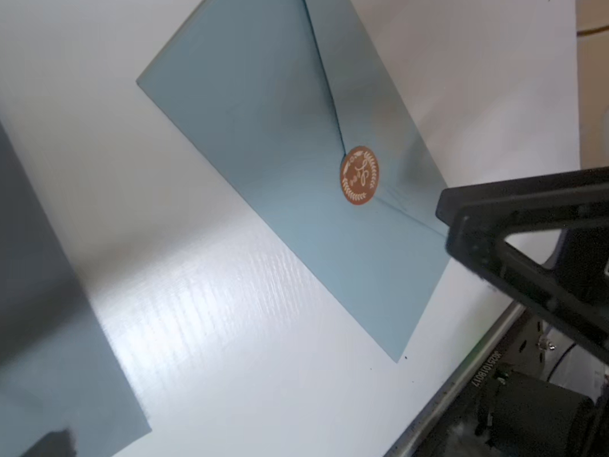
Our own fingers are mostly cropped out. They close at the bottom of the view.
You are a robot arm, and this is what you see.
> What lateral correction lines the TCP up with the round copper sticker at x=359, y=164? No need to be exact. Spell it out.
two inches right
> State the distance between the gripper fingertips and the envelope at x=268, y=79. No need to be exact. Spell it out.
five inches
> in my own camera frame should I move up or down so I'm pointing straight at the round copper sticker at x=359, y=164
up
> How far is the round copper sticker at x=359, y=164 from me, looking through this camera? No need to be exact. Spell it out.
eight inches
